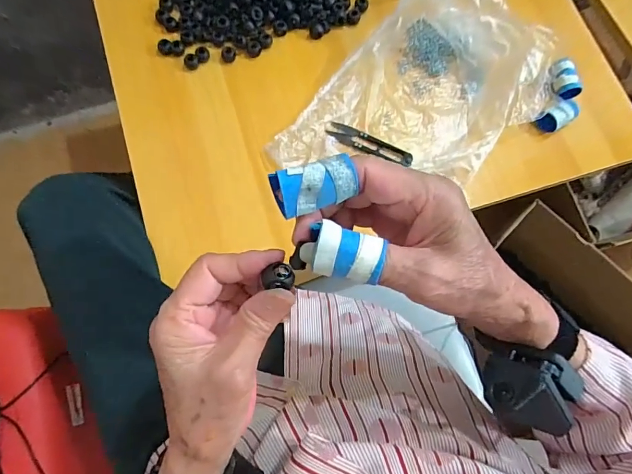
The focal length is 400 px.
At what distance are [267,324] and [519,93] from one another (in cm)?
40.0

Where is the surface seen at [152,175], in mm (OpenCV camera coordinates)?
(-185, -68, 447)

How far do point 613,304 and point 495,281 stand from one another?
752 millimetres

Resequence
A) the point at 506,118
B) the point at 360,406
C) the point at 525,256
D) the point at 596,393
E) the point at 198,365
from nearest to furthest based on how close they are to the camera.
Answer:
the point at 198,365 < the point at 596,393 < the point at 360,406 < the point at 506,118 < the point at 525,256

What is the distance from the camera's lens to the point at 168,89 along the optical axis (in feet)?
1.57

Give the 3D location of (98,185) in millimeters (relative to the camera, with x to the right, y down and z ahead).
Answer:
(-231, -54, 420)

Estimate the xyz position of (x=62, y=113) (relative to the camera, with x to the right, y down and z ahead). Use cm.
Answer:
(-65.7, -31.7, 103.0)

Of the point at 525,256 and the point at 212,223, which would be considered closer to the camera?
the point at 212,223

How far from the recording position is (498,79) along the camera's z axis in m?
0.47

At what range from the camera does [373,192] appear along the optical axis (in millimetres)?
198

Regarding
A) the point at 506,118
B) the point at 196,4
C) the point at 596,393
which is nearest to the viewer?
the point at 596,393

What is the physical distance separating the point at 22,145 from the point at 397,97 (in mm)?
983

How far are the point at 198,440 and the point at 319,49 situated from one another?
1.516ft

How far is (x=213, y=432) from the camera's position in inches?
7.91

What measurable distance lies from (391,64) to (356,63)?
0.05 metres

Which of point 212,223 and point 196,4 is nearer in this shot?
point 212,223

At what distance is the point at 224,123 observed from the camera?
1.540 ft

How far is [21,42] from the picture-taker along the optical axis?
2.742 feet

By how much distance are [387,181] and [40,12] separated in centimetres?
93.0

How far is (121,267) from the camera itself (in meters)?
0.41

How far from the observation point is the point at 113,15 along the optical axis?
0.50m

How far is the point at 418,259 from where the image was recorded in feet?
0.65

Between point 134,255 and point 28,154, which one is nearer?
point 134,255
